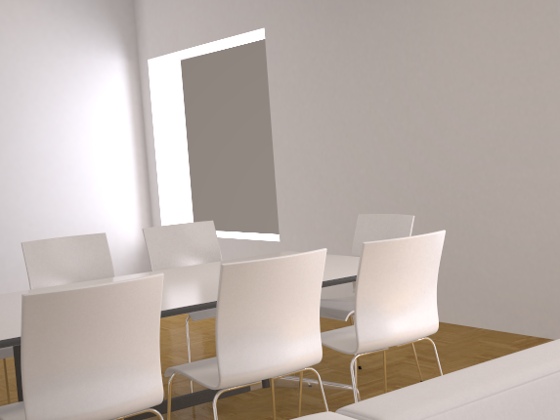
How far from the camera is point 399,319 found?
3677 mm

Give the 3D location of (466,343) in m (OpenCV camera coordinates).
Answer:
(1.22, 0.87, 5.57)

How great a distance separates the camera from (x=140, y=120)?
9962 mm

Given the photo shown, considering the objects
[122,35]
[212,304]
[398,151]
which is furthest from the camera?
[122,35]

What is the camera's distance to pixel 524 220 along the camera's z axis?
5.57 m

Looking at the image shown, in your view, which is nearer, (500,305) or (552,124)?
(552,124)

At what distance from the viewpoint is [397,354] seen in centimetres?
544

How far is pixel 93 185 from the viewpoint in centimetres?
966

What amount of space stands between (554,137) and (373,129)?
174 centimetres

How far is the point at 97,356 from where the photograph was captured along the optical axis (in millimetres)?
2913

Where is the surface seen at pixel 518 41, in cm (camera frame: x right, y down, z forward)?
(154, -109, 548)

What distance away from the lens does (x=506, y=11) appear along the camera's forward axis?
5542 millimetres

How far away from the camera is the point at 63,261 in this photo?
16.1 feet

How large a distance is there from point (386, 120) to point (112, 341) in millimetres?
4072

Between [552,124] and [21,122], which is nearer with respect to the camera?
[552,124]

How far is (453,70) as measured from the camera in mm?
5977

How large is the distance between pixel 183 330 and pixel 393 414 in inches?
216

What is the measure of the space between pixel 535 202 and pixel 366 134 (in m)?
1.74

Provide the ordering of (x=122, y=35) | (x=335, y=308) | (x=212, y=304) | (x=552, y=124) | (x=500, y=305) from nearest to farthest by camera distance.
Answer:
(x=212, y=304) → (x=335, y=308) → (x=552, y=124) → (x=500, y=305) → (x=122, y=35)

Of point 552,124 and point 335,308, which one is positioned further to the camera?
point 552,124

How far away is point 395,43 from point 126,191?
441 cm

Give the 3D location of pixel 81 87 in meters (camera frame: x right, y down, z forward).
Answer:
(-2.12, -1.32, 9.58)

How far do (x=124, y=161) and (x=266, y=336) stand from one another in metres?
6.85
